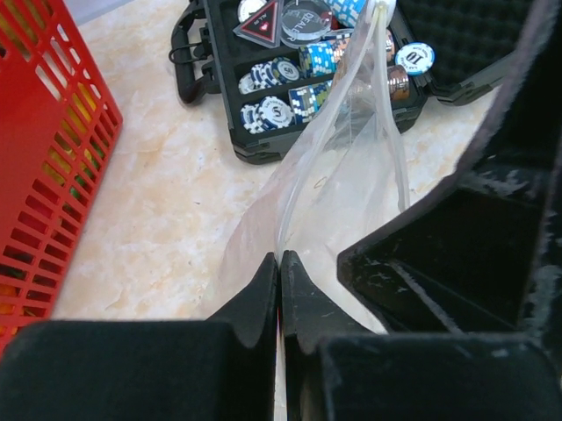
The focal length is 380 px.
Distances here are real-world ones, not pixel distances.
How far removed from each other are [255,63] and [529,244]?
1.327 ft

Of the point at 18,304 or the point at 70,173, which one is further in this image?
the point at 70,173

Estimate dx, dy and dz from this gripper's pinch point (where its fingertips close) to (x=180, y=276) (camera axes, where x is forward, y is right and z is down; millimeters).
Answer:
(248, -106, 50)

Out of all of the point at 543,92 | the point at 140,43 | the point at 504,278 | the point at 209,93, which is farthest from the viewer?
the point at 140,43

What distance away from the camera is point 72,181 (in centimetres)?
37.5

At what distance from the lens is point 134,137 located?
1.519 ft

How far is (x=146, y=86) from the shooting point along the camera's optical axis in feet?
1.611

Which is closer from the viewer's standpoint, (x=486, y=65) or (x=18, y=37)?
(x=18, y=37)

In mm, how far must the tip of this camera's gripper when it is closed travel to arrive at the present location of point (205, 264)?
266

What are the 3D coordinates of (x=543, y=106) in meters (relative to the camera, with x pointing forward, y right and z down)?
(0.060, 0.042, -0.017)

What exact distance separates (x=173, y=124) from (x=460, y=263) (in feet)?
1.416

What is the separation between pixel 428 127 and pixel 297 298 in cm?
40.1

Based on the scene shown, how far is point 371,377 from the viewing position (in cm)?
3.1

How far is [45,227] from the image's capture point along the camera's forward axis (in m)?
0.350

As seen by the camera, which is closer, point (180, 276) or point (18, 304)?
point (18, 304)

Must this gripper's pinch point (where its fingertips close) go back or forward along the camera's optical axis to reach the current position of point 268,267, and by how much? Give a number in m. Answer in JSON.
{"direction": "back", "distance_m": 0.025}

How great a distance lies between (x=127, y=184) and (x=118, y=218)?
43 mm

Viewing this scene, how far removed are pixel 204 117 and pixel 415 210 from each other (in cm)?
40.8

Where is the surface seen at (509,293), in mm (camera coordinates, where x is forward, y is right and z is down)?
(82, 50, 18)

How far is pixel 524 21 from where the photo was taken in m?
0.356

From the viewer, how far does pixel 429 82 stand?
396 mm

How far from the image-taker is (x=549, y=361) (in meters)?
0.032

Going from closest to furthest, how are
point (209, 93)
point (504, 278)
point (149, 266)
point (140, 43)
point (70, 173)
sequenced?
1. point (504, 278)
2. point (70, 173)
3. point (149, 266)
4. point (209, 93)
5. point (140, 43)

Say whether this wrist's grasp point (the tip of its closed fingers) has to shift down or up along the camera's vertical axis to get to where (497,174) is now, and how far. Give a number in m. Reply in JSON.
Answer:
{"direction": "up", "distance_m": 0.026}

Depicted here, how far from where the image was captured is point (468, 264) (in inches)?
3.49

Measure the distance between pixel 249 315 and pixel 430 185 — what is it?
0.375 meters

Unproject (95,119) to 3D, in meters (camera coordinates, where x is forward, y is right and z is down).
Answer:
(0.396, -0.195, -0.095)
